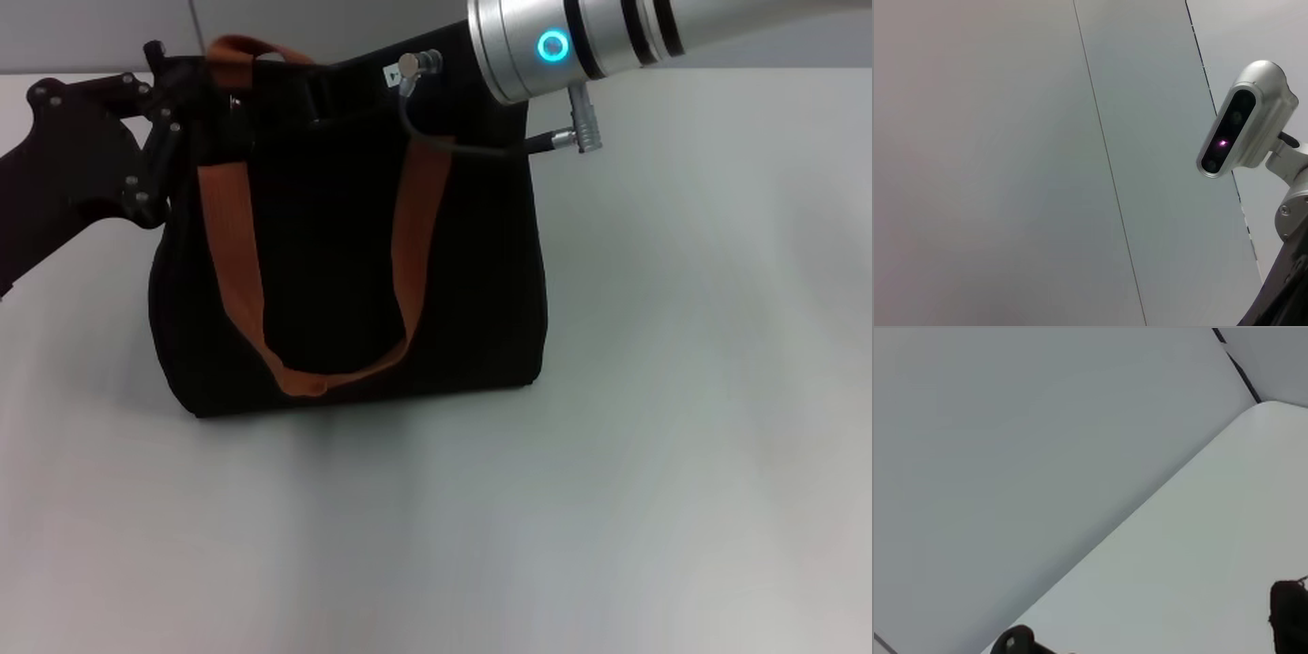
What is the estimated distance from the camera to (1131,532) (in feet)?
2.28

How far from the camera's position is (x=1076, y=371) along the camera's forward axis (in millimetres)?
680

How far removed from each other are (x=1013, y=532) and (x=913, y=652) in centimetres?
13.3

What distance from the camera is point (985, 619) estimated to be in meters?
0.70

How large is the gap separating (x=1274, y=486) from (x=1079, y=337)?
0.679ft

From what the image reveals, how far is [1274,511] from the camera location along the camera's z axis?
60.4cm

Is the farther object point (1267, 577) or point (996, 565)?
point (996, 565)

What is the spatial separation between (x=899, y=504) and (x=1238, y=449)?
0.972 ft

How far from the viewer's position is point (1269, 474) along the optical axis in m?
0.64

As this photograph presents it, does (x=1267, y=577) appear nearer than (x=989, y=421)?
Yes

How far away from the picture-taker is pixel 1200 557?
0.61 m

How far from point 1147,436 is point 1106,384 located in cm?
6.5

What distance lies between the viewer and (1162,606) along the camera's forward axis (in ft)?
1.94

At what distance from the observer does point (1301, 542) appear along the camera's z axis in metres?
0.56

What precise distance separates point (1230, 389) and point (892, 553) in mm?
344

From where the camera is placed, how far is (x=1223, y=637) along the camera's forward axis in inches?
20.85

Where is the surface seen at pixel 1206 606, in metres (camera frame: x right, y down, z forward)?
(0.082, 0.082, 0.563)

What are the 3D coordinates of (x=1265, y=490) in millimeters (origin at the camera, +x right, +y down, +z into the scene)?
(139, -1, 630)

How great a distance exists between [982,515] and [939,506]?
3.9cm

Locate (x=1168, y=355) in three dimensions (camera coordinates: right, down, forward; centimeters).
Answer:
(7.0, -12.2, 71.3)

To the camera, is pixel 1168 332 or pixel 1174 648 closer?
pixel 1174 648
